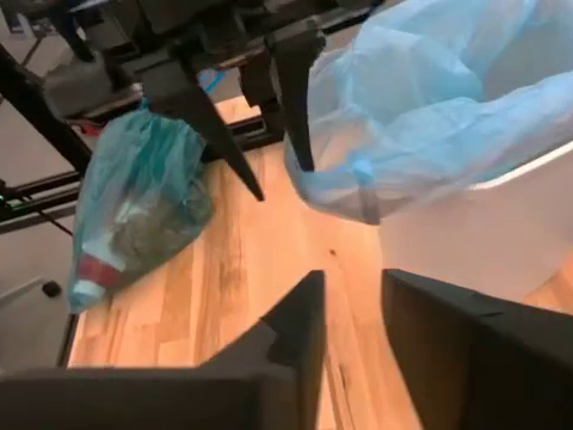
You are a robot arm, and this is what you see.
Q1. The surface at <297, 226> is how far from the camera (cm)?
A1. Roughly 60.1 cm from the viewpoint.

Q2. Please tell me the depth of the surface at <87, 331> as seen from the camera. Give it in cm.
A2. 59.0 cm, roughly.

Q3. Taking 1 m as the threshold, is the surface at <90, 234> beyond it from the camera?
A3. No.

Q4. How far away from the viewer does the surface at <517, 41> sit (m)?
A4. Somewhere near 0.335 m.

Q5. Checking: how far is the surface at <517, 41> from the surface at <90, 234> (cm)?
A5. About 58.7 cm, straight-line.

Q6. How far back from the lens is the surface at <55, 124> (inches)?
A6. About 26.2 in.

